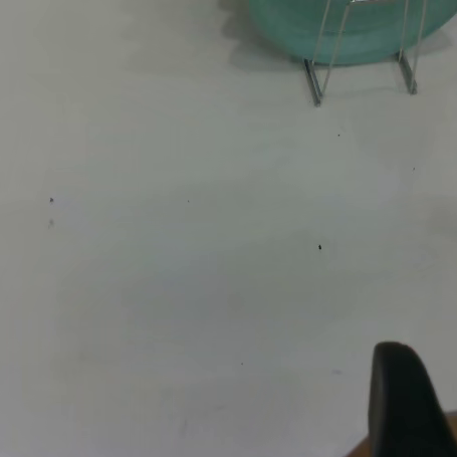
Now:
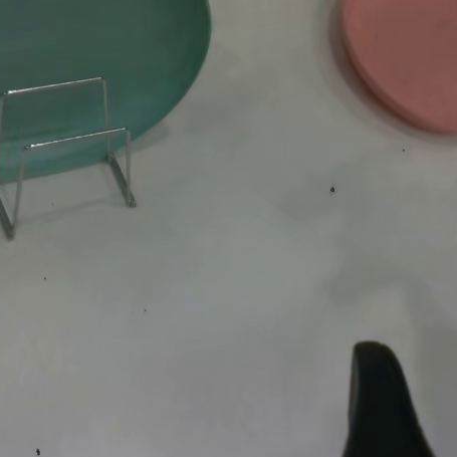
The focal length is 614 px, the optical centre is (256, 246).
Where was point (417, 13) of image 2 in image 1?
out of view
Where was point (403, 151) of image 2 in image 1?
out of view
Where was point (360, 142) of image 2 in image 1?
out of view
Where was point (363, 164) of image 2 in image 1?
out of view
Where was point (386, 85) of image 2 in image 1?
out of view
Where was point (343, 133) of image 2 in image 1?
out of view
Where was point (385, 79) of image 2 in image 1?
out of view
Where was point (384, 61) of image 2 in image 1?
out of view
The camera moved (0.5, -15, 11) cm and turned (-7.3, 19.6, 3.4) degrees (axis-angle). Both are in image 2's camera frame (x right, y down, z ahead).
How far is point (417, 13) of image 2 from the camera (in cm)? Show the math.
Same point in image 1: out of view, so can't triangulate
Depth ≈ 48.2 cm
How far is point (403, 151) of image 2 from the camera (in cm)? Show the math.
Same point in image 1: out of view, so can't triangulate
Depth ≈ 42.5 cm
